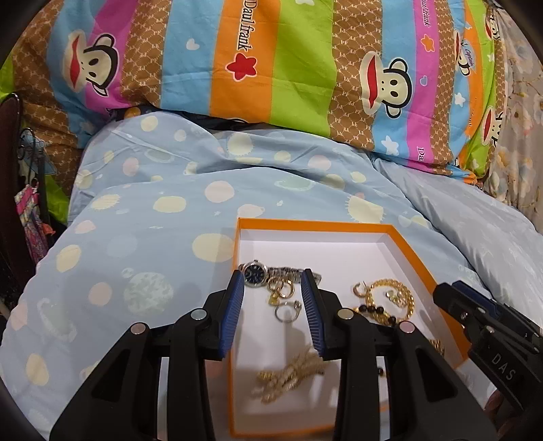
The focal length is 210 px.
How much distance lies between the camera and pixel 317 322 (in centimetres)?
7.8

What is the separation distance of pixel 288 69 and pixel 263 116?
0.135 metres

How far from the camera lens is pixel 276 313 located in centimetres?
16.6

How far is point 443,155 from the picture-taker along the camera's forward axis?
51.9cm

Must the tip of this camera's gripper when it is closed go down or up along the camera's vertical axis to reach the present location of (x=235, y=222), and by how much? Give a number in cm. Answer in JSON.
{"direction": "up", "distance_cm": 3.3}

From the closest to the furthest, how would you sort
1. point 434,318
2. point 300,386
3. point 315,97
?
point 300,386 → point 434,318 → point 315,97

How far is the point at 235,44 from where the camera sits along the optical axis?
32.8 cm

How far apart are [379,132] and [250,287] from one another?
0.544 m

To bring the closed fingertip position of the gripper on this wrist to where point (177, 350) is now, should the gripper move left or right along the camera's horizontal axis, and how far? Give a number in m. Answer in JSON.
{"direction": "left", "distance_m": 0.032}

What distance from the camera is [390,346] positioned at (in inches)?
2.44

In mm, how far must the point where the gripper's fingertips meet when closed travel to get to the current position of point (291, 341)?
64

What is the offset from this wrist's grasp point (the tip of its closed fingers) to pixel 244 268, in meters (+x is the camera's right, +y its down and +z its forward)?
(-0.024, 0.009, 0.056)

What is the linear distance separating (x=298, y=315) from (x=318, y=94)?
46.2 centimetres

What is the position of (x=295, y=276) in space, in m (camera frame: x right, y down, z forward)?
(0.023, 0.054, 0.197)

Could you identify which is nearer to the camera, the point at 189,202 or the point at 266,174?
the point at 189,202

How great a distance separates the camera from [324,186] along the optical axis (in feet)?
1.165

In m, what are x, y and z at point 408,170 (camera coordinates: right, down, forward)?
(0.402, -0.146, 0.506)

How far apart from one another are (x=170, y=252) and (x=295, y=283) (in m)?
0.137

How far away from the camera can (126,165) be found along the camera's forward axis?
38.1cm

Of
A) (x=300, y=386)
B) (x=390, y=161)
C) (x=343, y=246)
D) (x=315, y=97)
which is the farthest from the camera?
(x=390, y=161)

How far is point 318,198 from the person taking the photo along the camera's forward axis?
0.334 m

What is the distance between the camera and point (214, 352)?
0.208 feet

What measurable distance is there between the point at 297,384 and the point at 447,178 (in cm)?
78.9

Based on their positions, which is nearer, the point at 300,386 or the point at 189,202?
the point at 300,386

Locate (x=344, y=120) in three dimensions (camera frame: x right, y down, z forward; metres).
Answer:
(0.186, -0.255, 0.467)

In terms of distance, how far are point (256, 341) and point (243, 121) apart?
0.431 metres

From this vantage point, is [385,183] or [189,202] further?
[385,183]
